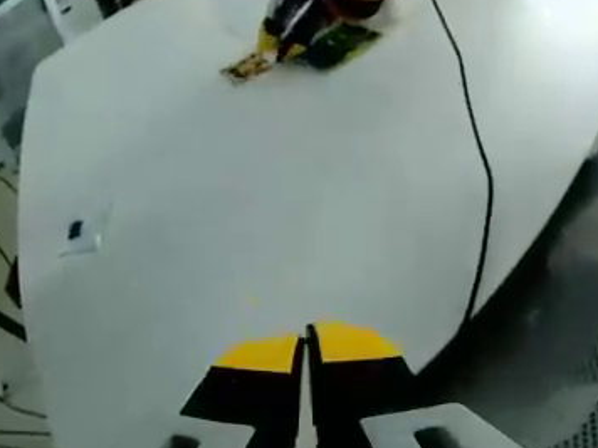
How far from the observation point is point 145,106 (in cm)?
45.2

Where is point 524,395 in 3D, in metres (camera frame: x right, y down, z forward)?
(0.142, 0.118, 0.178)

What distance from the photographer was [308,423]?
7.98 inches

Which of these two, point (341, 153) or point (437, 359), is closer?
point (437, 359)

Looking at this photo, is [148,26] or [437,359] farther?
[148,26]

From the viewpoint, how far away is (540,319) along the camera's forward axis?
0.664 feet

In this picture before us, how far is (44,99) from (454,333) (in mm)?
812

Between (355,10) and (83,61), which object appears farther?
(83,61)

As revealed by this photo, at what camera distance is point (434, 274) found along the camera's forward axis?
0.242 metres

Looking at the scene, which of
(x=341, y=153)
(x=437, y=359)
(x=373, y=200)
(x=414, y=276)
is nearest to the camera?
(x=437, y=359)

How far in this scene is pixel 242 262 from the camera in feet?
0.923

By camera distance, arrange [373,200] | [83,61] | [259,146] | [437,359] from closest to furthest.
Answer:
[437,359]
[373,200]
[259,146]
[83,61]

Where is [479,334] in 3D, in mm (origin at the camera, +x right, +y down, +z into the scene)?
(120, 79, 212)

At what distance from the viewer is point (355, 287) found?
251 millimetres

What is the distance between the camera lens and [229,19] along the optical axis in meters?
0.578

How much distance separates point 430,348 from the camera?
214mm

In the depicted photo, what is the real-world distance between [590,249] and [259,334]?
26.4cm

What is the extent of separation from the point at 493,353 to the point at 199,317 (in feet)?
0.692

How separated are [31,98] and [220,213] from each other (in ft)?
2.254

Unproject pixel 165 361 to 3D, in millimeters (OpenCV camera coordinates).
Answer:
(-100, 108, 244)

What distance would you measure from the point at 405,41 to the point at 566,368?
16.74 inches

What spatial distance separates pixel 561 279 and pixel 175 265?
0.309 m

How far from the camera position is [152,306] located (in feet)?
0.897
